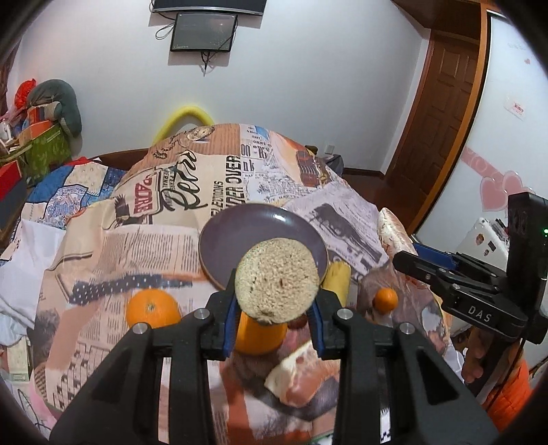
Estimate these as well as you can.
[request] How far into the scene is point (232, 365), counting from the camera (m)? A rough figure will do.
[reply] Looks like 0.17 m.
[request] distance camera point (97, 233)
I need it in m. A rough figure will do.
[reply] It's about 0.27 m away.
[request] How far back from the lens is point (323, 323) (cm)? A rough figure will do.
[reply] Around 7 cm.
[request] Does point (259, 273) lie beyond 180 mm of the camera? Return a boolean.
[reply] False
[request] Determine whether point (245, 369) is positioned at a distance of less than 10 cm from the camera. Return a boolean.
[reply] False
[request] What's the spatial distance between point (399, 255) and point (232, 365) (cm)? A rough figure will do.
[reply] My estimate is 19 cm.
